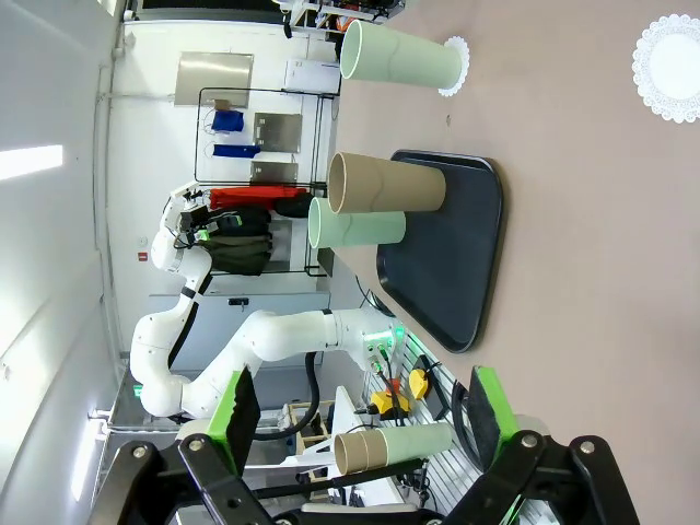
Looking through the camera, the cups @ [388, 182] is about 51.9cm away.
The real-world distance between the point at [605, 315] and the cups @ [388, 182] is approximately 32.2cm.
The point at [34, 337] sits 222.4cm from the camera.
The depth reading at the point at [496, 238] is 44.3cm.
